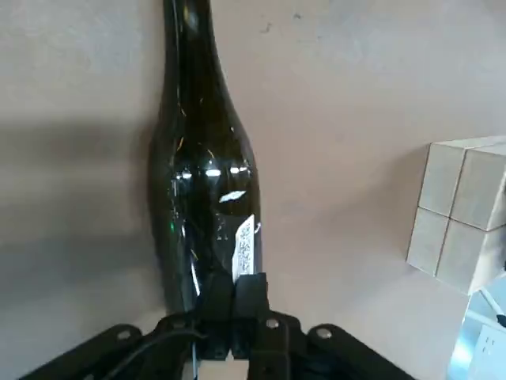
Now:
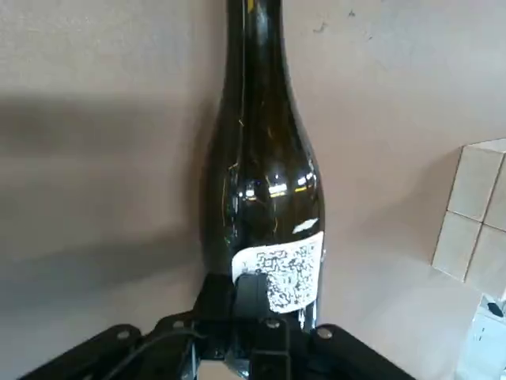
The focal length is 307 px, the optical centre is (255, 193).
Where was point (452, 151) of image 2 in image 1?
[418, 148]
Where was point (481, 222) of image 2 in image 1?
[449, 217]
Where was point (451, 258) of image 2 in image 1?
[424, 253]
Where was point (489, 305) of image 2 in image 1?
[498, 317]
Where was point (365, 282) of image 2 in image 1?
[333, 273]
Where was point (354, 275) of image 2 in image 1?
[320, 266]
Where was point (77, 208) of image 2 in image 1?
[37, 183]
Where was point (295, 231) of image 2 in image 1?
[221, 202]
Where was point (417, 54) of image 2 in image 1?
[371, 53]
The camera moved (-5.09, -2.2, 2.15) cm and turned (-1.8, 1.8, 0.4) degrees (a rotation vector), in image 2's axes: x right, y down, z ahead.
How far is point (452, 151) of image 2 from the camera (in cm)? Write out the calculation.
In image 1: (418, 148)
Lens distortion: small
Without the rotation = (418, 148) rotated by (1.8, -1.8, -0.4) degrees = (406, 138)
Disparity in x = 406 - 452 = -46 px
Pixels from centre = 406 - 255 = 151 px
Depth = (focal length * move right - pixels from centre * move ahead) / disparity = (307 * (-5.09) - 151 * 2.15) / (-46) = (-1562.63 - 324.65) / (-46) = -1887.28 / (-46) = 41.0 cm
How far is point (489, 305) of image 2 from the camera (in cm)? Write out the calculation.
In image 1: (498, 317)
Lens distortion: small
Without the rotation = (498, 317) rotated by (1.8, -1.8, -0.4) degrees = (481, 302)
Disparity in x = 481 - 489 = -8 px, too small to triangulate
Depth ~ 211.5 cm
